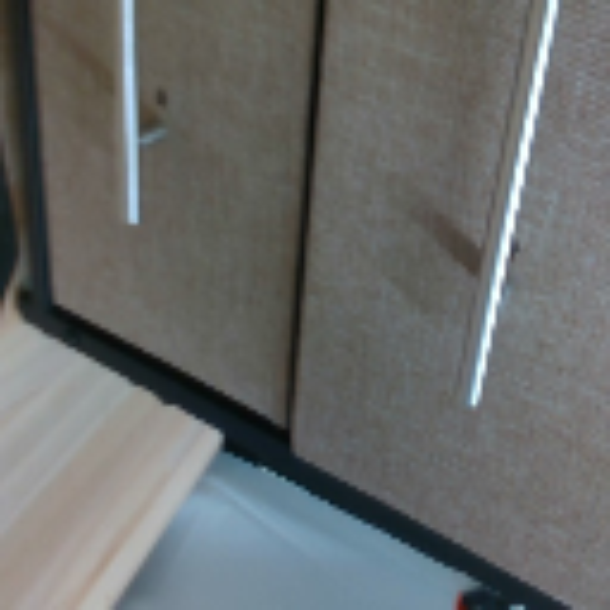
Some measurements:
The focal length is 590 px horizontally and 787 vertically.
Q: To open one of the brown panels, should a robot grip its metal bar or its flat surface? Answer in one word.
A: Bar
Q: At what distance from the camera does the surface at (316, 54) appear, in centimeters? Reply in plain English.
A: The photo places the surface at (316, 54) at a depth of 30.4 centimetres.
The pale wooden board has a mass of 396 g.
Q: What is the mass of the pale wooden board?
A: It is 396 g.
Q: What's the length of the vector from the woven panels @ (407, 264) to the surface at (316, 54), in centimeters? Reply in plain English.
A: As the crow flies, the woven panels @ (407, 264) to the surface at (316, 54) is 9.3 centimetres.
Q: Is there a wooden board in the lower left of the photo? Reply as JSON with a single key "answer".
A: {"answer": "yes"}
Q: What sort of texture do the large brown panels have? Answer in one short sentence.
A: They have a woven, fabric-like texture.
